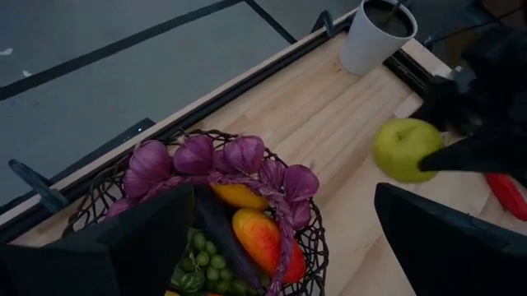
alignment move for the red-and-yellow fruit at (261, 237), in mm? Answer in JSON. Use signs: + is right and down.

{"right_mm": -16, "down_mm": 164}

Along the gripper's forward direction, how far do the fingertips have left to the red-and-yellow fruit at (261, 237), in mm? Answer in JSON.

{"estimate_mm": 184}

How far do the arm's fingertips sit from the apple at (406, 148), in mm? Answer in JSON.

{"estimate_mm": 231}

